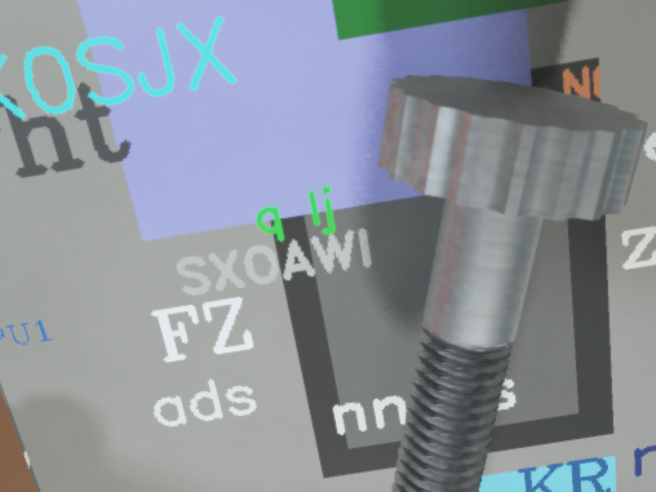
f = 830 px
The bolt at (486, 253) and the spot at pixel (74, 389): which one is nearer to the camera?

bolt at (486, 253)

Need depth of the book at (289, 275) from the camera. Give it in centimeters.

11.7

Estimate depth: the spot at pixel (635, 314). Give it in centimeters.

12.0

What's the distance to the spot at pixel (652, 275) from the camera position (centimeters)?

11.7

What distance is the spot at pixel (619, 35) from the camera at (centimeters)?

10.6

